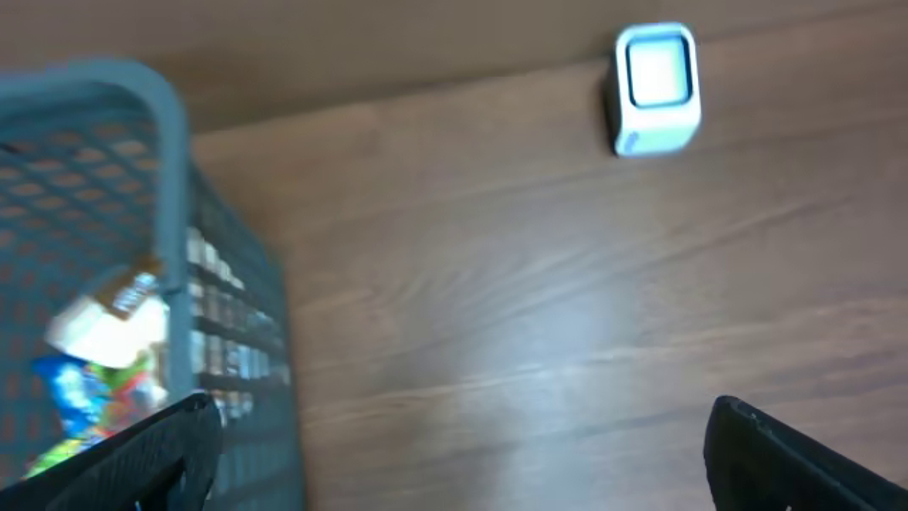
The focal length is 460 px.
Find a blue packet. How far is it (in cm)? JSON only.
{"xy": [80, 392], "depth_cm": 44.0}
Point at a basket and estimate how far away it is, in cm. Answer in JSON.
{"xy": [108, 198], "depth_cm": 41.4}
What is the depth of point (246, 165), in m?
0.60
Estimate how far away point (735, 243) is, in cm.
53.3
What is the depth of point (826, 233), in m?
0.53
